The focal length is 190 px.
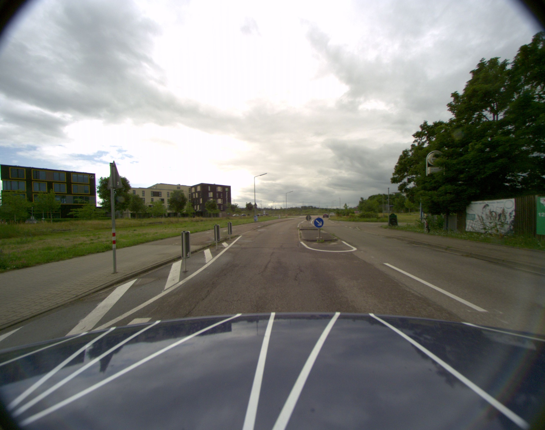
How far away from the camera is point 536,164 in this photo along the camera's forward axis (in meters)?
9.10

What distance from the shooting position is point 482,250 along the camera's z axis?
24.9ft

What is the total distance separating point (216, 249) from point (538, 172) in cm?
1780

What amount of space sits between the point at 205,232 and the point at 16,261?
11.2m

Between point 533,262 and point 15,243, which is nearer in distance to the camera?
point 533,262

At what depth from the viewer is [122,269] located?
234 inches

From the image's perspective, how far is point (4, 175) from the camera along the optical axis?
5047 centimetres

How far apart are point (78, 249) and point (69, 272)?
509 cm

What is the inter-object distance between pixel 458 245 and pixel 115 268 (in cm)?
1377

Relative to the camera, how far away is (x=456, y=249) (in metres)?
7.94

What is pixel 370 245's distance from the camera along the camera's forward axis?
980 centimetres

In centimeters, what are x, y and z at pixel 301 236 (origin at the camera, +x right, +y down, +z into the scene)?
(193, 131, 1333)

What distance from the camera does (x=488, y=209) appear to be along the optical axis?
31.7 ft

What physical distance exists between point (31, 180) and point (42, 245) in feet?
230

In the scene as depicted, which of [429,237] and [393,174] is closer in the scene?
[429,237]

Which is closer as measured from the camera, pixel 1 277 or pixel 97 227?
pixel 1 277

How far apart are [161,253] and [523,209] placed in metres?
15.6

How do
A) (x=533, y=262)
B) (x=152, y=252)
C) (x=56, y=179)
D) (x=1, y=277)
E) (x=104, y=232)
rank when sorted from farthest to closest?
1. (x=56, y=179)
2. (x=104, y=232)
3. (x=152, y=252)
4. (x=533, y=262)
5. (x=1, y=277)

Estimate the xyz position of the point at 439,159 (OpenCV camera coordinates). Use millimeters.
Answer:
(10153, -3557, 11703)

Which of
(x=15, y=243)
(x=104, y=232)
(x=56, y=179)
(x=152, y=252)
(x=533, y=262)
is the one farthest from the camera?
(x=56, y=179)

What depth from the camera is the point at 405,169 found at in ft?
63.4

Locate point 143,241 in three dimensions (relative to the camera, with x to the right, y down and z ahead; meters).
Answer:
(-7.53, 1.42, 11.12)

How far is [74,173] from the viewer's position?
5954 centimetres
